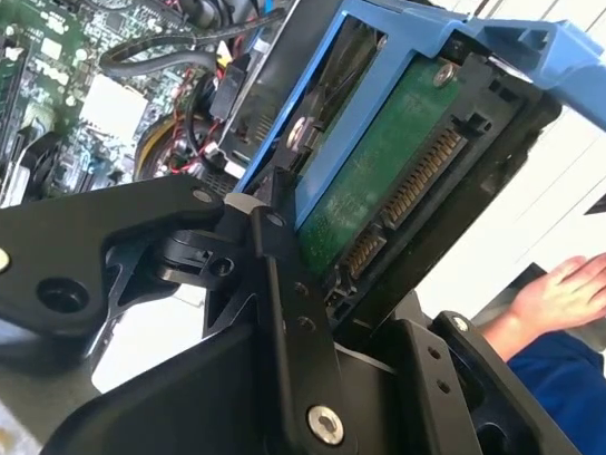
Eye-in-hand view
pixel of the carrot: carrot not visible
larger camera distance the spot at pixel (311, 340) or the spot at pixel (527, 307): the spot at pixel (527, 307)
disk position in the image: (387, 184)
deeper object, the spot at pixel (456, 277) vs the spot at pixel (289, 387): the spot at pixel (456, 277)
